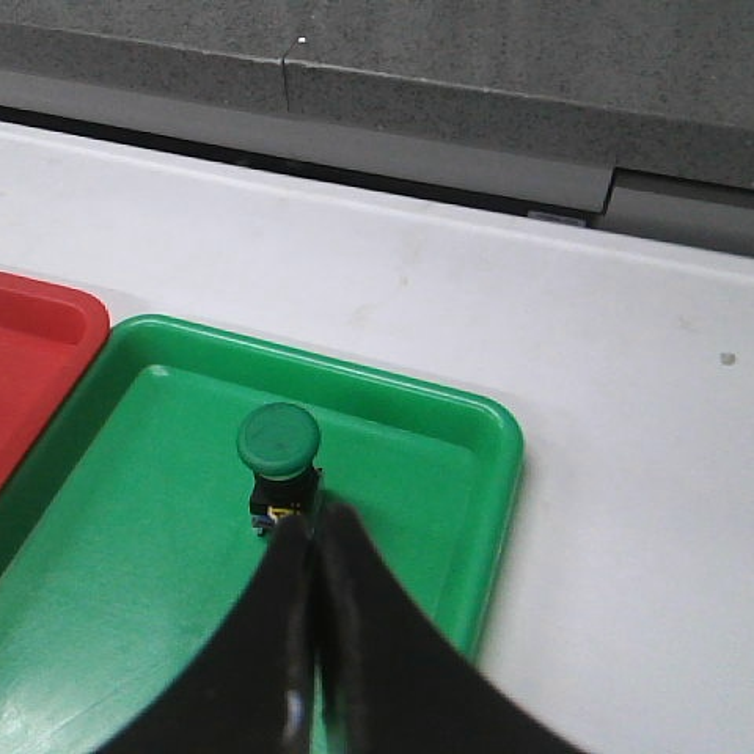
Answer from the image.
**Question:** how far away is the green button from the camera in this shot
(in cm) Number only.
**Answer:** 34.5

**Question:** Width across the green button, please. (in cm) Number only.
**Answer:** 3.6

